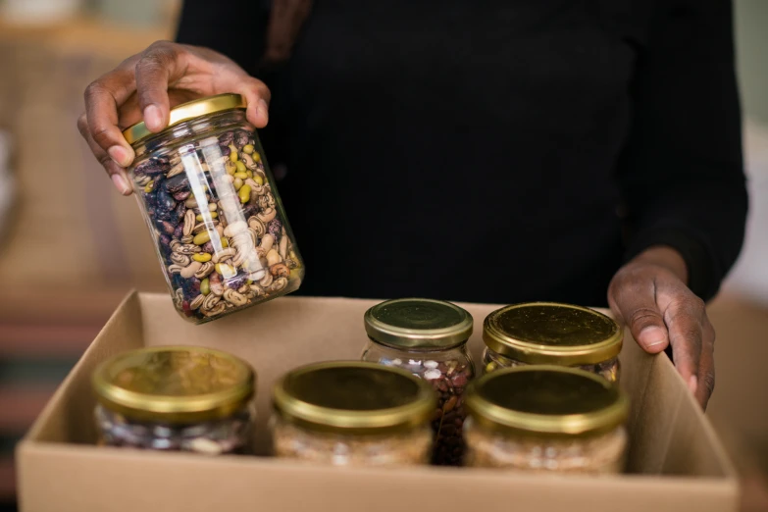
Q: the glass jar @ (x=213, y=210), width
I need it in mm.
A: 80mm
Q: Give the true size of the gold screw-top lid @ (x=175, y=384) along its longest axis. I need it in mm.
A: 87mm
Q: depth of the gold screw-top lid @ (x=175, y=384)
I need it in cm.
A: 62.9cm
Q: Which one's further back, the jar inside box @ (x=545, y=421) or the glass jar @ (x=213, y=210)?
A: the glass jar
